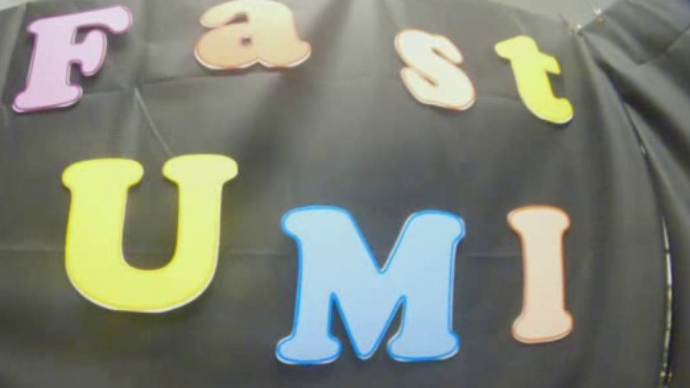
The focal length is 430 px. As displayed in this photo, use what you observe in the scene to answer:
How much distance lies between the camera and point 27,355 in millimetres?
571

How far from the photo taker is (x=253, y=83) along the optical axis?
845 millimetres

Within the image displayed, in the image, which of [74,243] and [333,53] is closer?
[74,243]

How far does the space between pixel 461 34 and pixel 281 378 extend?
38.83 inches

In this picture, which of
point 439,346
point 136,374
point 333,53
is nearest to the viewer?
point 136,374

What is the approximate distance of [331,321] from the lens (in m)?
0.75

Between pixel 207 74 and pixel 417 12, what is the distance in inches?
22.26

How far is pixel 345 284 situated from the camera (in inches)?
30.18

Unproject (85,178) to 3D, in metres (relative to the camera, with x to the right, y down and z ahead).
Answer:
(-0.494, -0.049, 0.708)

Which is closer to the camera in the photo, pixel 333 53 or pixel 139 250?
pixel 139 250

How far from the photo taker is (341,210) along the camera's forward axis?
31.73 inches

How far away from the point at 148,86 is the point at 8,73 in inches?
15.07

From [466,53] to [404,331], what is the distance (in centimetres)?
73.8

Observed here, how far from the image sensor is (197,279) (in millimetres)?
698

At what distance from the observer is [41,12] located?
32.55 inches

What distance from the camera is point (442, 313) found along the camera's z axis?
2.601 ft

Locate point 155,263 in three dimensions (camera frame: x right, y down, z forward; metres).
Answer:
(-0.349, 0.144, 0.712)

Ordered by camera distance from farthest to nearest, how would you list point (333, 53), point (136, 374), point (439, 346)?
point (333, 53), point (439, 346), point (136, 374)

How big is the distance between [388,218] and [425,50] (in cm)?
47.0

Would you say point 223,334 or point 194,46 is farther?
point 194,46

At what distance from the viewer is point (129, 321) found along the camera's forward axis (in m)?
0.65

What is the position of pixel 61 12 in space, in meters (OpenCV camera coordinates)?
(-0.646, -0.586, 0.835)

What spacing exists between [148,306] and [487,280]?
2.211 ft
